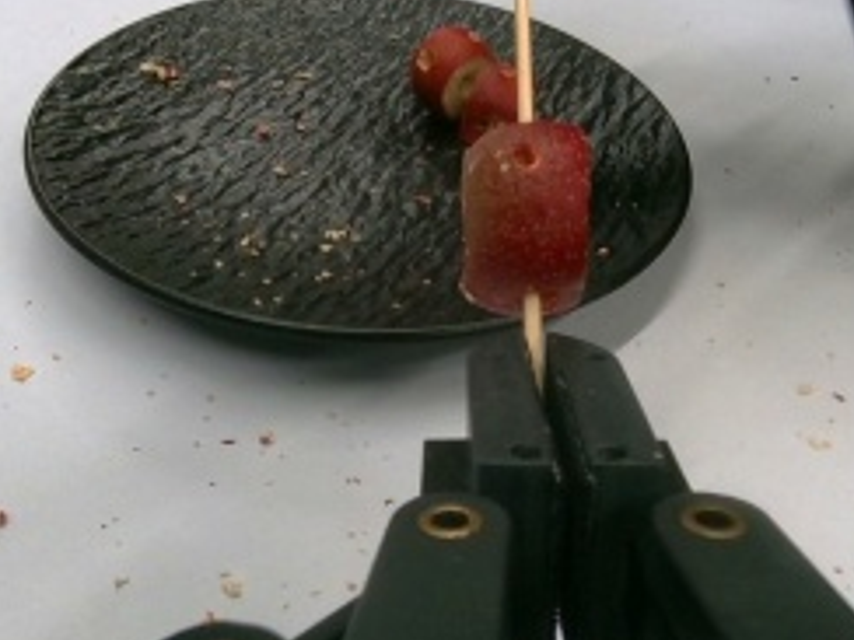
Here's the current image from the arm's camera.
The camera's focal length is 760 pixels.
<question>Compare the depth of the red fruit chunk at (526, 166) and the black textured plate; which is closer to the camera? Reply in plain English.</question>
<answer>The red fruit chunk is nearer.</answer>
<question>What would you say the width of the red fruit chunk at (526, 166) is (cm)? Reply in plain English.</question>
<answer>My estimate is 1.6 cm.</answer>
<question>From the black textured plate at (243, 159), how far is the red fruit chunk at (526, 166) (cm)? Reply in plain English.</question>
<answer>17.0 cm or so.</answer>
